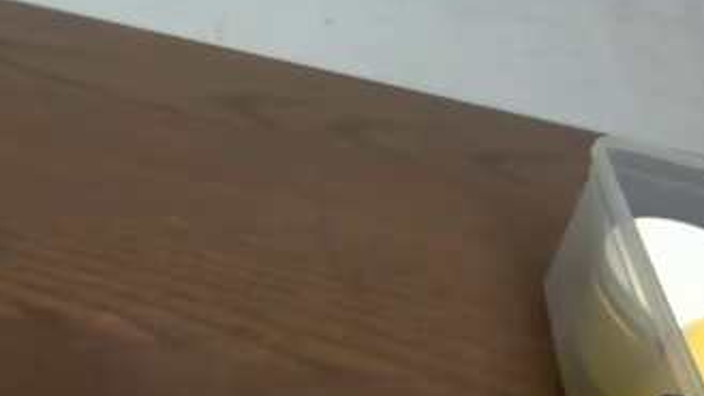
Compared with the point at column 488, row 375, is the point at column 411, row 176 closer to the camera? -> No
Estimate how far from the lens the point at column 88, row 260 is. I need it in cm. -> 34
depth from camera for the point at column 655, row 67
I need it in cm. -> 60
